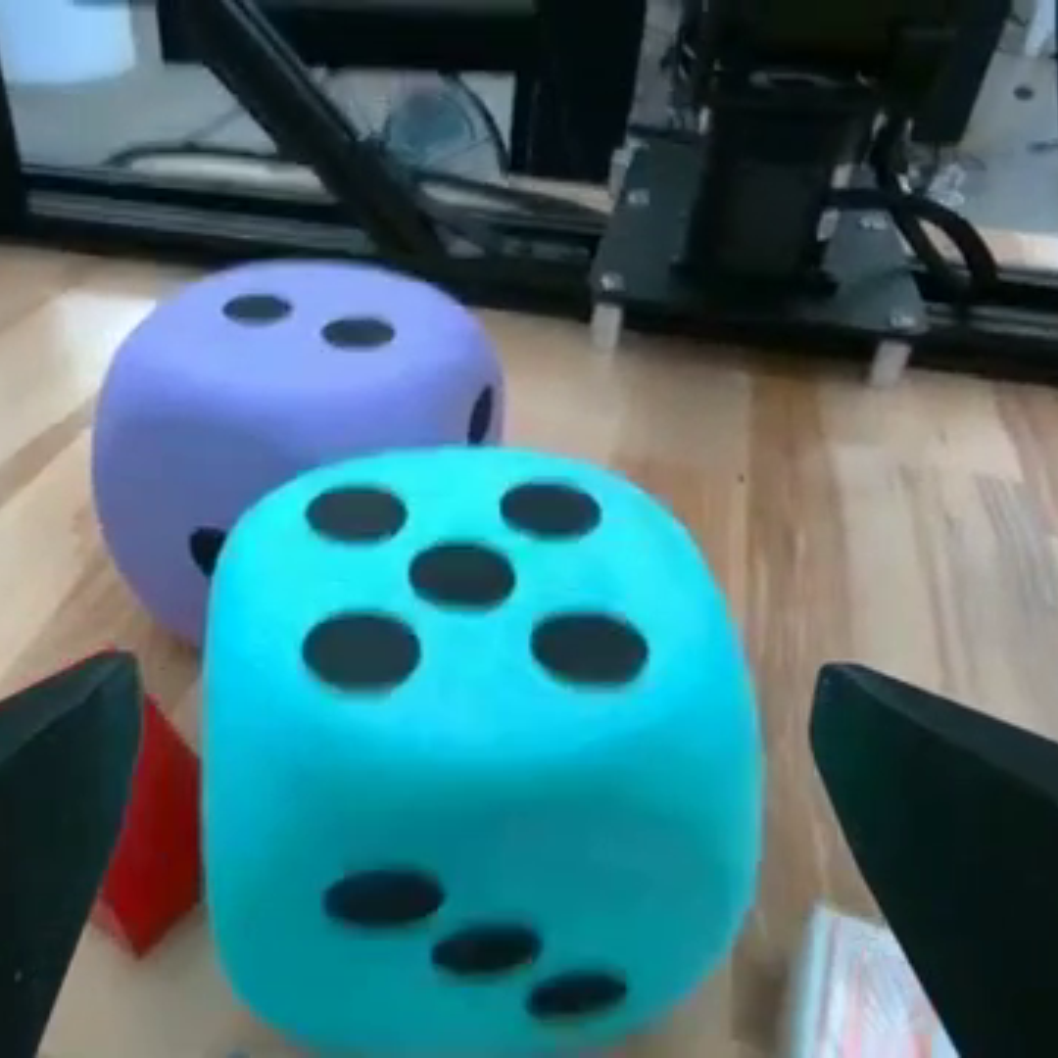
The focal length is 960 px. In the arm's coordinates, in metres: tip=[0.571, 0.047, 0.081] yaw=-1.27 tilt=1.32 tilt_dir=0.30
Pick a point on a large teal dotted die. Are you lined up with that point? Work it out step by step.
Large teal dotted die: pixel (462, 733)
Where the gripper would land if lowered vertically: (467, 849)
Error right in the image ≈ -0.001 m
Error up in the image ≈ 0.009 m
Image right, in the arm's axes = (cos(yaw), sin(yaw)) = (cos(-1.27), sin(-1.27)) = (0.296, -0.955)
Image up, in the arm's axes = (-sin(yaw), cos(yaw)) = (0.955, 0.296)
Move = error right × image right + error up × image up = -0.001 × (0.296, -0.955) + 0.009 × (0.955, 0.296) = (0.008, 0.004) m
Goal = tip + move = (0.571, 0.047) + (0.008, 0.004) = (0.579, 0.051) m
Length of the move = √(0.008² + 0.004²) = 0.009 m
Lined up (within 0.02 m)? 0.009 < 0.02, so yes
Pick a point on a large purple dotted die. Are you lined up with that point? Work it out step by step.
Large purple dotted die: pixel (289, 412)
Where the gripper would land if lowered vertically: (467, 849)
Error right in the image ≈ -0.032 m
Error up in the image ≈ 0.101 m
Image right, in the arm's axes = (cos(yaw), sin(yaw)) = (cos(-1.27), sin(-1.27)) = (0.296, -0.955)
Image up, in the arm's axes = (-sin(yaw), cos(yaw)) = (0.955, 0.296)
Move = error right × image right + error up × image up = -0.032 × (0.296, -0.955) + 0.101 × (0.955, 0.296) = (0.087, 0.060) m
Goal = tip + move = (0.571, 0.047) + (0.087, 0.060) = (0.658, 0.107) m
Length of the move = √(0.087² + 0.060²) = 0.106 m
Lined up (within 0.02 m)? 0.106 ≥ 0.02, so no
